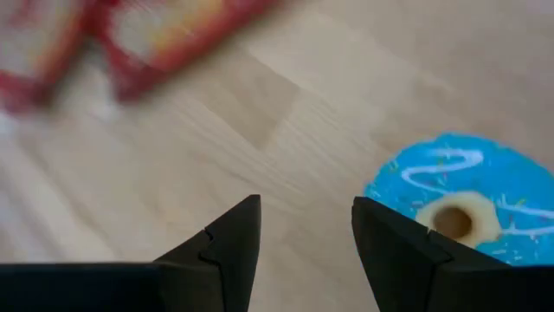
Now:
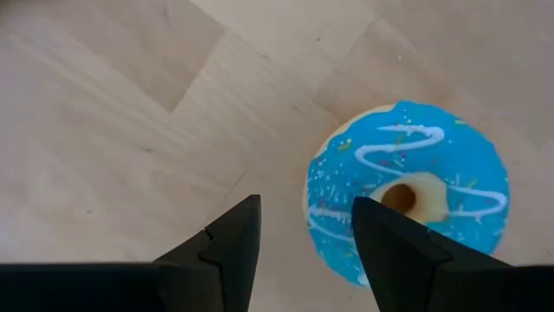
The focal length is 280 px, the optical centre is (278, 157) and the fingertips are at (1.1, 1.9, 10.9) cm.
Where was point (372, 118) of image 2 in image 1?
[417, 147]
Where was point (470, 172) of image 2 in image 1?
[516, 191]
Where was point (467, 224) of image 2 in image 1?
[522, 242]
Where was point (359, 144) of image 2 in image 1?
[404, 166]
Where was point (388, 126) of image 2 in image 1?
[429, 151]
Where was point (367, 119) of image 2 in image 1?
[413, 148]
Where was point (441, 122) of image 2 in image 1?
[479, 146]
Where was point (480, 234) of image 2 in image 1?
[539, 253]
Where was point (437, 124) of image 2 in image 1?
[475, 148]
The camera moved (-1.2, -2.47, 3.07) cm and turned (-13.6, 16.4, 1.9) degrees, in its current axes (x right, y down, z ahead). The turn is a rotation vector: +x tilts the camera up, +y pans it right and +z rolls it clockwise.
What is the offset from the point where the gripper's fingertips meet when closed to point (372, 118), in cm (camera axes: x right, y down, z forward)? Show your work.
Same point in image 1: (417, 147)
Lens distortion: small
With the camera's turn undone = (417, 147) rotated by (13.6, -16.4, -1.9) degrees = (329, 79)
Disparity in x = 329 − 372 = -43 px
Pixels from centre = 329 − 278 = 51 px
Depth = (focal length × move right − pixels from centre × move ahead) / disparity = (280 × (-1.2) − 51 × 3.07) / (-43) = (-336 − 156.57) / (-43) = -492.57 / (-43) = 11.5 cm
Right of the camera = (x − centre x) × depth / focal length = (372 − 278) × 11.5 / 280 = 3.9 cm
Down from the camera = (y − centre y) × depth / focal length = (118 − 157) × 11.5 / 280 = -1.6 cm
From the fingertips = (right, down, depth) − fingertips = (3.9, -1.6, 11.5) − (1.1, 1.9, 10.9) = (2.8, -3.5, 0.6) cm
Between the fingers? no
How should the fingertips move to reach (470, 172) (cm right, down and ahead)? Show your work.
Same point in image 1: (516, 191)
Lens distortion: small
With the camera's turn undone = (516, 191) rotated by (13.6, -16.4, -1.9) degrees = (403, 118)
Disparity in x = 403 − 470 = -67 px
Pixels from centre = 403 − 278 = 125 px
Depth = (focal length × move right − pixels from centre × move ahead) / disparity = (280 × (-1.2) − 125 × 3.07) / (-67) = (-336 − 383.75) / (-67) = -719.75 / (-67) = 10.7 cm
Right of the camera = (x − centre x) × depth / focal length = (470 − 278) × 10.7 / 280 = 7.3 cm
Down from the camera = (y − centre y) × depth / focal length = (172 − 157) × 10.7 / 280 = 0.6 cm
From the fingertips = (right, down, depth) − fingertips = (7.3, 0.6, 10.7) − (1.1, 1.9, 10.9) = (6.2, -1.3, -0.2) cm
Between the fingers? no
